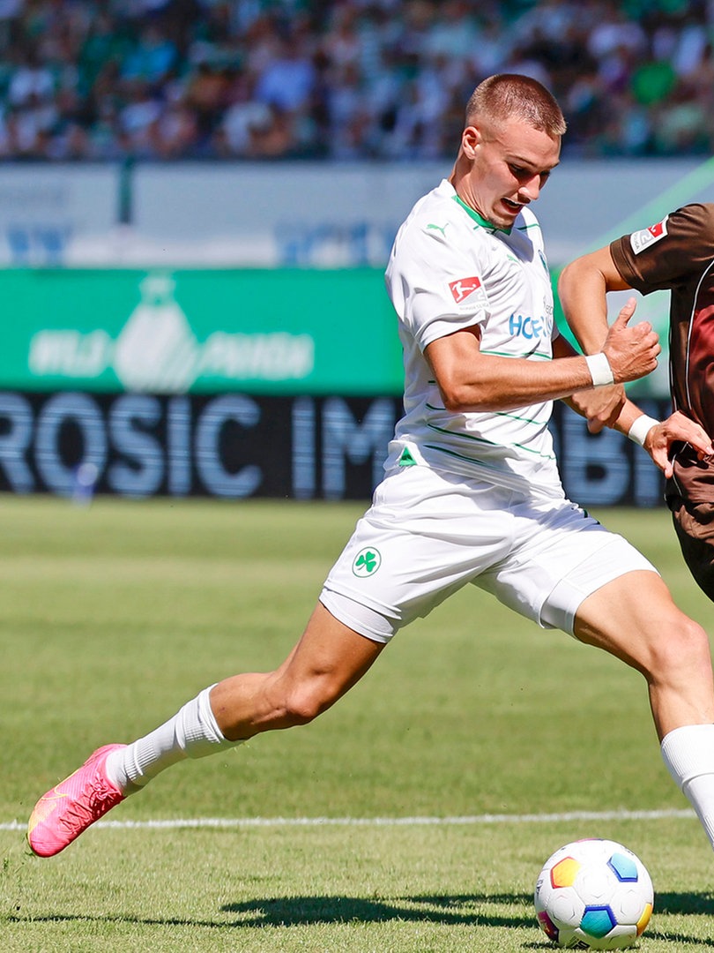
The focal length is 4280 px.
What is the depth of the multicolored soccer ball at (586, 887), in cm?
971.9
